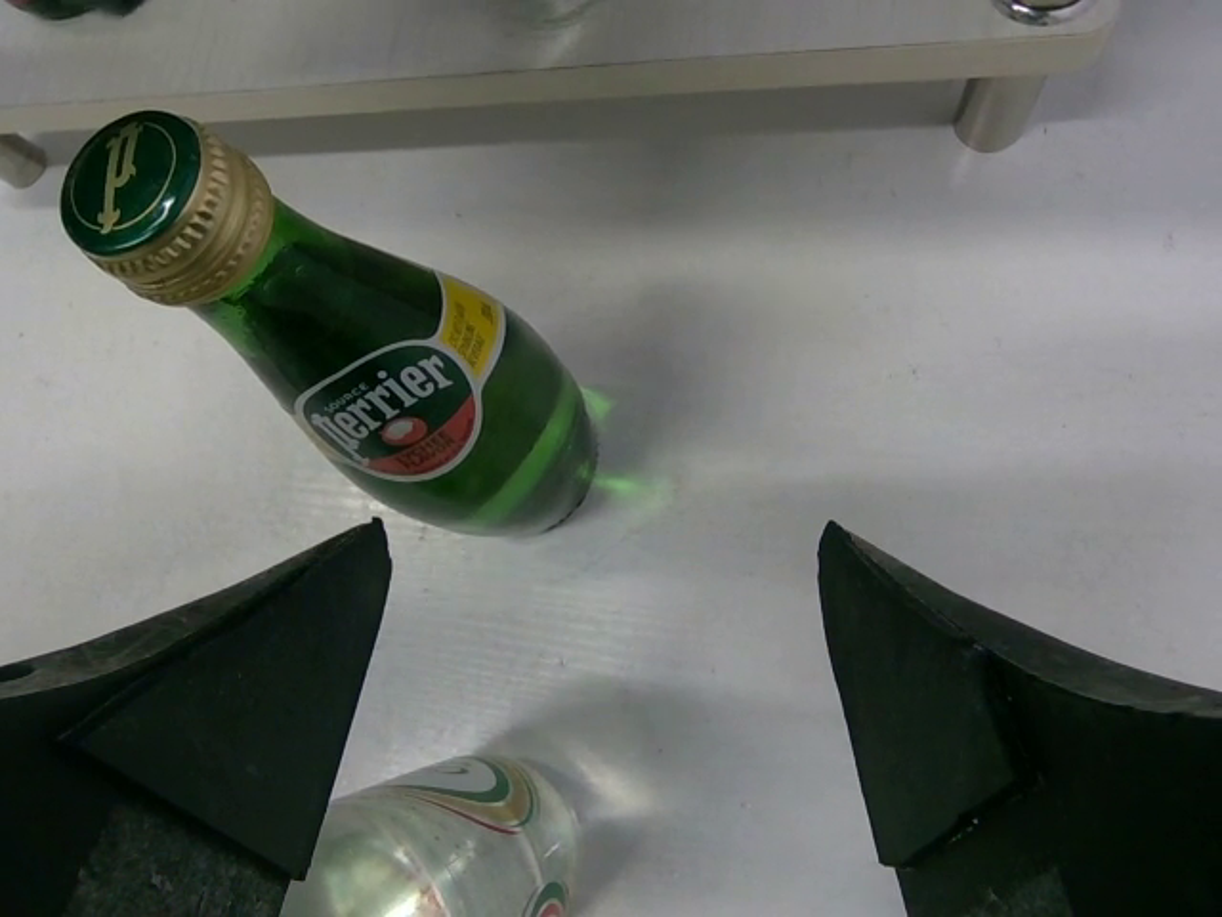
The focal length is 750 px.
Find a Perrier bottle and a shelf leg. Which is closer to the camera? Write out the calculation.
Perrier bottle: pixel (422, 386), depth ≈ 16.8 cm
Shelf leg: pixel (999, 104), depth ≈ 25.9 cm
Compare the depths: 16.8 < 25.9
Closer to the camera: Perrier bottle
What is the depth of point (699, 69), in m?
0.244
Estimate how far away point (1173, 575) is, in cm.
23.5
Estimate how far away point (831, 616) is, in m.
0.139
